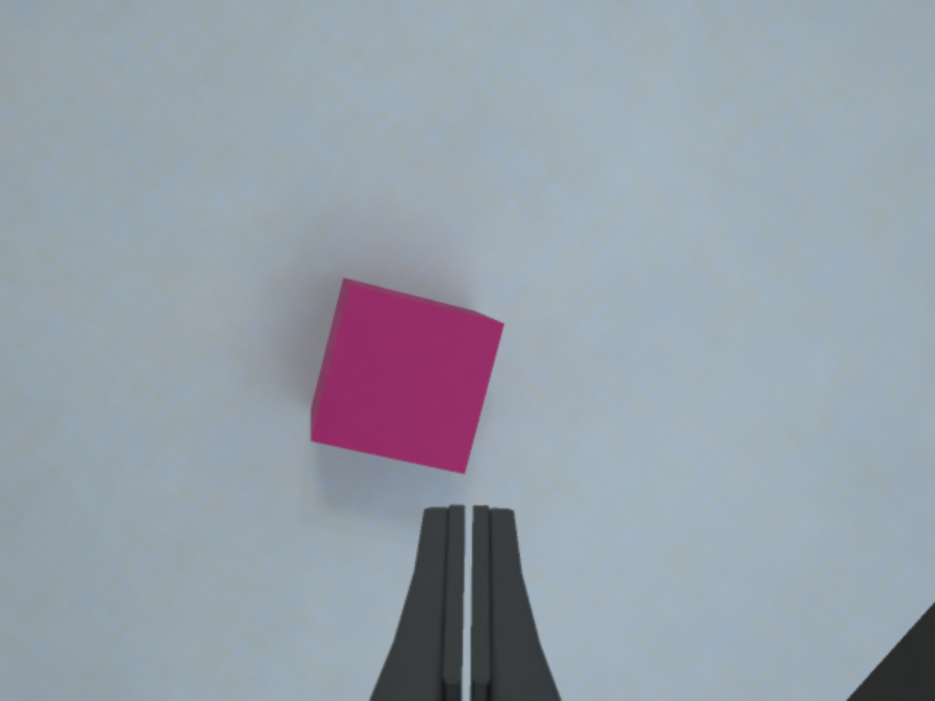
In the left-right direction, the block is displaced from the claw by 1.8cm left.
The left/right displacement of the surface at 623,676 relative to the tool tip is 5.0cm right.
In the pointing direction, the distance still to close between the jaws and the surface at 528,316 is 14.4cm.
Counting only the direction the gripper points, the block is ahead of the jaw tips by 9.6cm.
